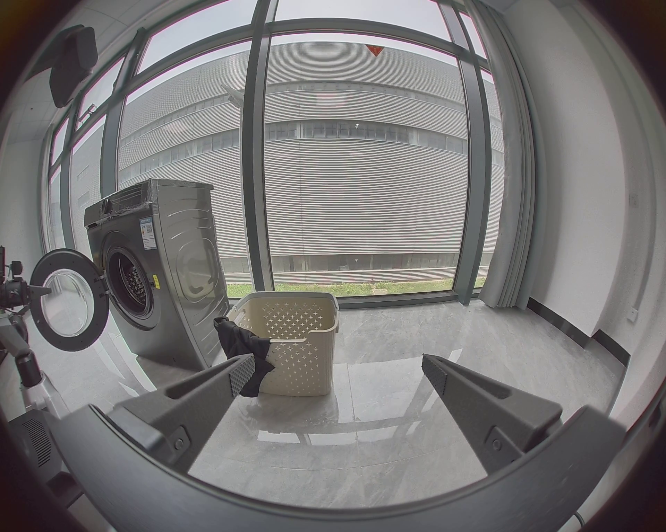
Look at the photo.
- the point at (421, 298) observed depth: 1.25 m
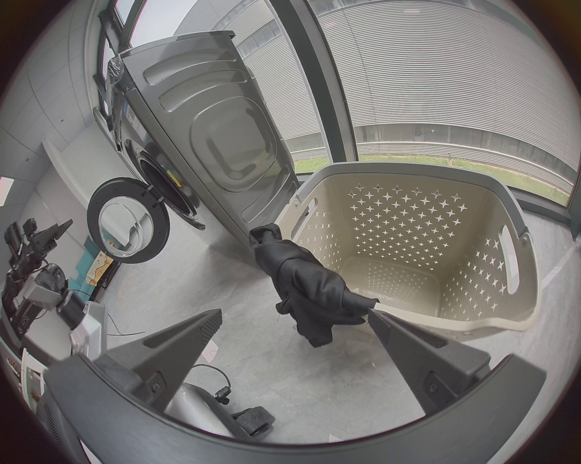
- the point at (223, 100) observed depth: 0.33 m
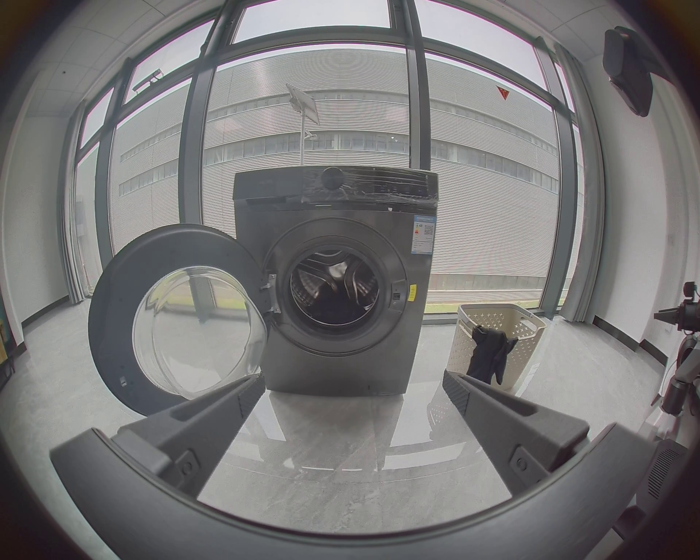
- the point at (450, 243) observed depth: 1.15 m
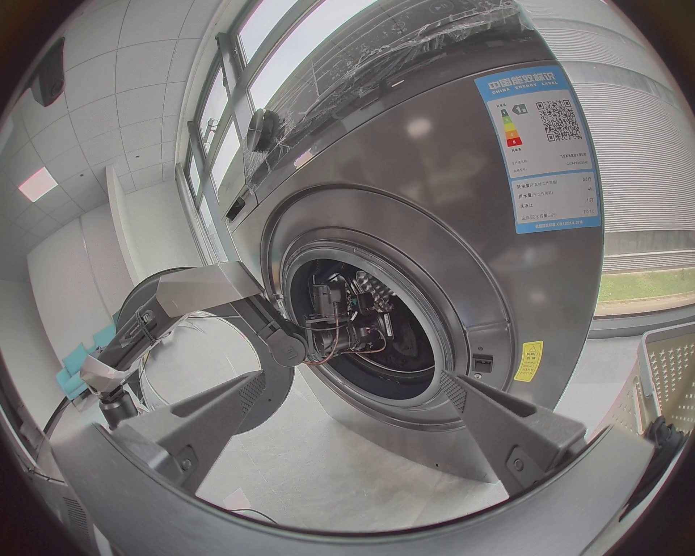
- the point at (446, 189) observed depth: 0.12 m
